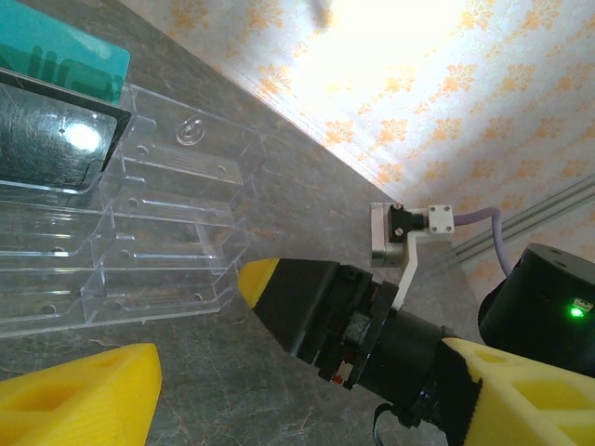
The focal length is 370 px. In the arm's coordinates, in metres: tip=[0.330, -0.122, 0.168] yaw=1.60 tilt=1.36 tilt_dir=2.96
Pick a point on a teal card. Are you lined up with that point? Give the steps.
Teal card: pixel (56, 56)
Spot straight below the gripper: below the picture
Offset right in the picture ~ -0.102 m
Offset up in the picture ~ 0.126 m
Picture right, in the arm's axes = (cos(yaw), sin(yaw)) = (cos(1.60), sin(1.60)) = (-0.029, 1.000)
Picture up, in the arm's axes = (-sin(yaw), cos(yaw)) = (-1.000, -0.029)
Move = offset right * picture right + offset up * picture up = -0.102 * (-0.029, 1.000) + 0.126 * (-1.000, -0.029) = (-0.123, -0.106) m
New position = tip + move = (0.330, -0.122) + (-0.123, -0.106) = (0.207, -0.228) m
Distance to move = sqrt((-0.123)**2 + (-0.106)**2) = 0.162 m
Lined up (within 0.02 m)? 0.162 >= 0.02, so no
